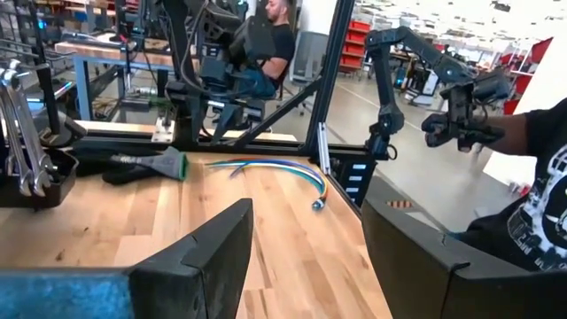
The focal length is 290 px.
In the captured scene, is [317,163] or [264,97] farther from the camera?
[317,163]

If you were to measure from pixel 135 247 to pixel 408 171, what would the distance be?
295.5 centimetres

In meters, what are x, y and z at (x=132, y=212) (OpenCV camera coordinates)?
(-0.270, 0.089, 0.505)

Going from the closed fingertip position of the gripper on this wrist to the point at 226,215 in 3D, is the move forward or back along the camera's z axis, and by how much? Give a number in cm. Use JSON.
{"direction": "back", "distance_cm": 2.3}

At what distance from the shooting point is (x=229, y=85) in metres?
0.519

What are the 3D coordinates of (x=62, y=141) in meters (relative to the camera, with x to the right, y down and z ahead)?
(-0.354, -0.033, 0.451)

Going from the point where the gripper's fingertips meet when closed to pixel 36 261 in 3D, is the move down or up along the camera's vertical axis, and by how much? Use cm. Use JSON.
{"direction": "down", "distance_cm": 11.5}

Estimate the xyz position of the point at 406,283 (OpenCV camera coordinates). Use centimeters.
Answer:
(3.2, 3.2, 7.6)

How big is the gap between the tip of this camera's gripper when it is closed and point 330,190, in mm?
607

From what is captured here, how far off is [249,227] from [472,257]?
0.063 metres

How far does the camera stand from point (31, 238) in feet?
1.359

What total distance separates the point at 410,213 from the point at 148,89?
9.757 feet

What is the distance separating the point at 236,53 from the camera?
1.682 feet

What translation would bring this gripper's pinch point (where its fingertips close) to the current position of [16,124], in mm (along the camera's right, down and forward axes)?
(-295, -59, 192)

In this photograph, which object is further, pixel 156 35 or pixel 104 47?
pixel 156 35

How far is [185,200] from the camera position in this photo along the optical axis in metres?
0.566

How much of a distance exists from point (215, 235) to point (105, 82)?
9.021ft

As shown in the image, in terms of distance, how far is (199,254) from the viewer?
63 millimetres

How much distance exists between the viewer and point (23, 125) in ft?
1.006

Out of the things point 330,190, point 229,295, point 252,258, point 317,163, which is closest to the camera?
point 229,295

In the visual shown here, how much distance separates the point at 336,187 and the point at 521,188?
10.218 feet

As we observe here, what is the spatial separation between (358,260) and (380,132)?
0.521 meters

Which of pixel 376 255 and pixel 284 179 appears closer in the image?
pixel 376 255

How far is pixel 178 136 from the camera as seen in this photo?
746mm

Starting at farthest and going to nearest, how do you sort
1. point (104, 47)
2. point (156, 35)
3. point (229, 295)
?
point (156, 35) → point (104, 47) → point (229, 295)

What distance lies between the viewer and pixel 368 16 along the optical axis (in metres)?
4.529

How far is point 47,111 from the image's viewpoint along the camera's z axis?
15.49 inches
